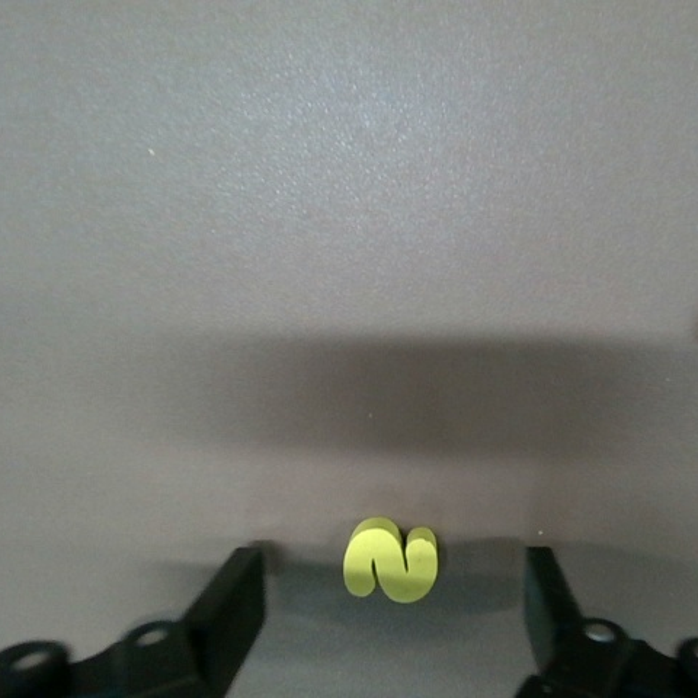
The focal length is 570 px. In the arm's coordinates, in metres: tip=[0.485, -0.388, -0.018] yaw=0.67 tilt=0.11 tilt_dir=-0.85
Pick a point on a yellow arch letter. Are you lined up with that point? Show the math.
Yellow arch letter: at (374, 559)
Spot straight below the gripper: (393, 568)
Offset right in the image ~ -0.003 m
Offset up in the image ~ 0.012 m
Image right, in the arm's axes = (cos(yaw), sin(yaw)) = (cos(0.67), sin(0.67)) = (0.784, 0.621)
Image up, in the arm's axes = (-sin(yaw), cos(yaw)) = (-0.621, 0.784)
Move = offset right * image right + offset up * image up = -0.003 * (0.784, 0.621) + 0.012 * (-0.621, 0.784) = (-0.010, 0.008) m
New position = tip + move = (0.485, -0.388) + (-0.010, 0.008) = (0.475, -0.380) m
Distance to move = sqrt((-0.010)**2 + 0.008**2) = 0.013 m
Lined up (within 0.02 m)? 0.013 < 0.02, so yes
